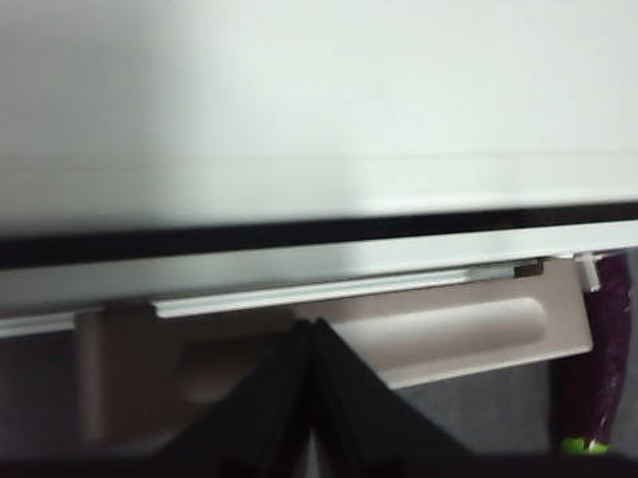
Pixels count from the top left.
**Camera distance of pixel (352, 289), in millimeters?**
Approximately 145 millimeters.

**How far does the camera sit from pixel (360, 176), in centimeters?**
The camera is 13.6 centimeters from pixel (360, 176).

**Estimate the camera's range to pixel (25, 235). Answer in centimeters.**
Approximately 11.1 centimeters.

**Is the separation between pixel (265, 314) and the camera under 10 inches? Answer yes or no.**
Yes.

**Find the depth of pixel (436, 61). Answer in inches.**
About 5.9 inches from the camera.

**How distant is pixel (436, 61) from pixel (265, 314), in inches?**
It's about 3.0 inches.

